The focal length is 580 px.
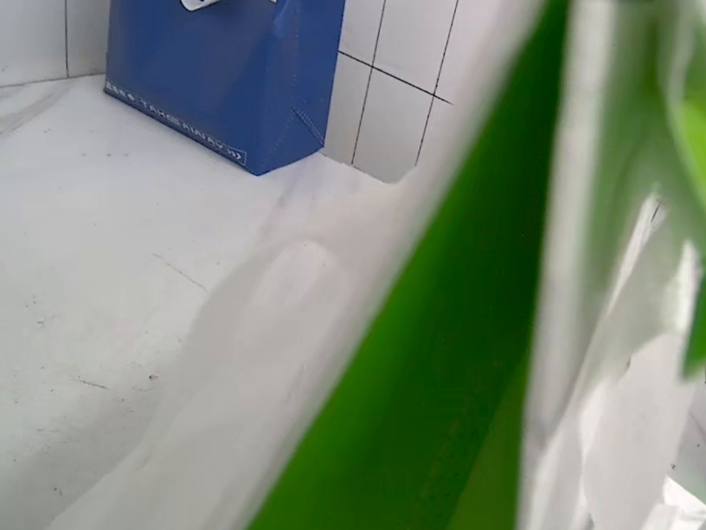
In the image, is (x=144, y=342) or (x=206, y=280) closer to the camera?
(x=144, y=342)

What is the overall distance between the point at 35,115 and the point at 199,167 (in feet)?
0.453

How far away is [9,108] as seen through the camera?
58.8 cm

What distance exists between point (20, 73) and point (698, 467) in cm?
72.7

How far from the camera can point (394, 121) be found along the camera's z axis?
70.5 cm

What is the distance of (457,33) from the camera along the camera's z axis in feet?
2.043

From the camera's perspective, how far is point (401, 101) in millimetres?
691

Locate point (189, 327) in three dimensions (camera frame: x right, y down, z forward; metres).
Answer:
(-0.096, 0.038, 0.403)

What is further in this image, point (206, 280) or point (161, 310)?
point (206, 280)

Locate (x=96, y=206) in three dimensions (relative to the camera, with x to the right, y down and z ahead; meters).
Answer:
(-0.181, -0.040, 0.492)

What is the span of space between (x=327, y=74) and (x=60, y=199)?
0.267 meters

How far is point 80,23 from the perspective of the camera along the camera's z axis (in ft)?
2.361

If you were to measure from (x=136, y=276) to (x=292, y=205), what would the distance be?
16.8cm

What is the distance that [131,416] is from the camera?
0.342 m

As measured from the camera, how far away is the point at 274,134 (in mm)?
592

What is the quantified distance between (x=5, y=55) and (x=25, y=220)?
0.291m

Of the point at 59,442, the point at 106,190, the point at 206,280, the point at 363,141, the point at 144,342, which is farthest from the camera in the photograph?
the point at 363,141

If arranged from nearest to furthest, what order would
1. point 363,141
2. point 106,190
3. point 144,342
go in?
1. point 144,342
2. point 106,190
3. point 363,141

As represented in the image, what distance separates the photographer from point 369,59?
2.268 ft

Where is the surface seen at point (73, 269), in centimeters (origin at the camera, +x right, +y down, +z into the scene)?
(-17.1, 0.3, 43.0)

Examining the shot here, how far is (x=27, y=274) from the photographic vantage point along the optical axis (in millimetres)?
417

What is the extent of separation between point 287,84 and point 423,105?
17.3 centimetres

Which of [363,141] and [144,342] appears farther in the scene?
[363,141]
